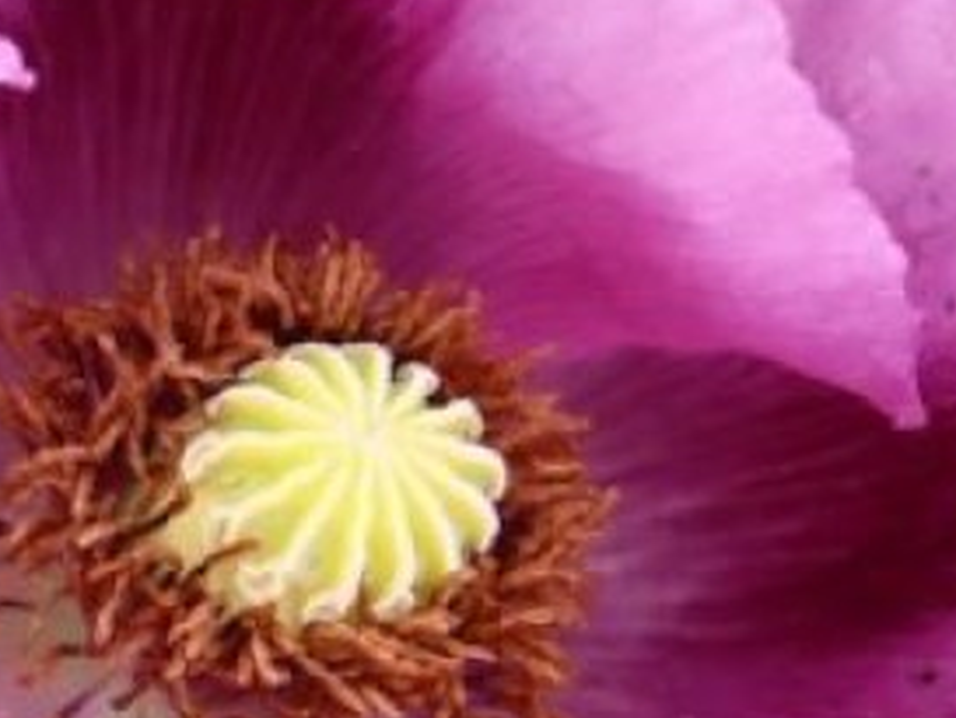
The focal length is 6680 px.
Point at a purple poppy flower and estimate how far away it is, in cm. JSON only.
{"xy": [393, 474], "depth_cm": 31.8}
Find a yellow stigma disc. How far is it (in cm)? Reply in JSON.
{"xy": [334, 485], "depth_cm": 32.0}
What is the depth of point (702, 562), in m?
0.331
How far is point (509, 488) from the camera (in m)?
0.329
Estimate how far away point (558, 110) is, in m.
0.311
